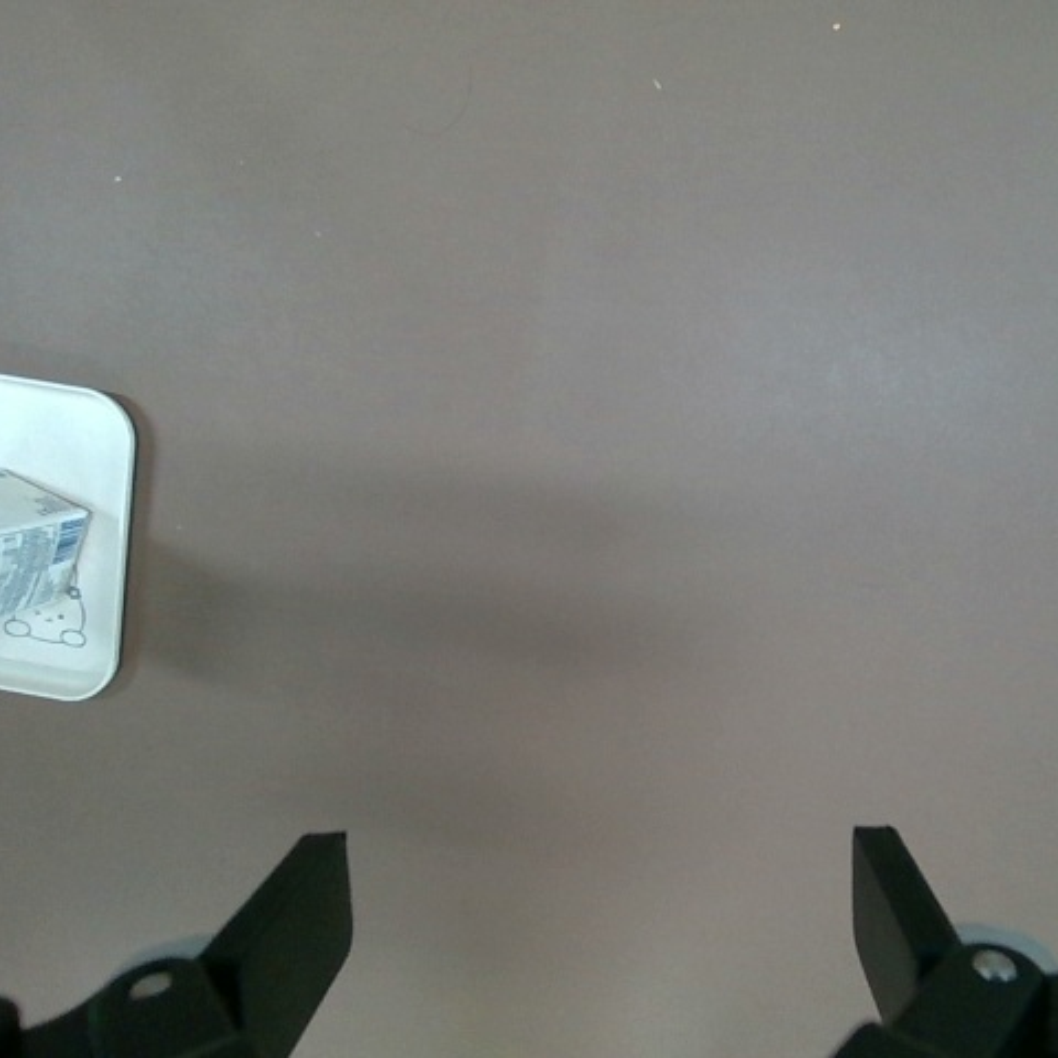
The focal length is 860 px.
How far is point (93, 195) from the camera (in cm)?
56.3
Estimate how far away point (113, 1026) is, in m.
0.10
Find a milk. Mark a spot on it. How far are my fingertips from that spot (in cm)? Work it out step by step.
Where the fingertips would meet: at (601, 843), depth ≈ 16.4 cm
Milk: at (3, 563), depth ≈ 52.2 cm
Forward = object depth - fingertip depth = 52.2 - 16.4 = 35.8 cm
Right of the fingertips ≈ -39.4 cm
Down from the fingertips ≈ -4.1 cm
Straight-line distance = sqrt(forward^2 + right^2 + down^2) = sqrt(35.8^2 + (-39.4)^2 + (-4.1)^2) = 53.4 cm
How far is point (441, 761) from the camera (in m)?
0.60
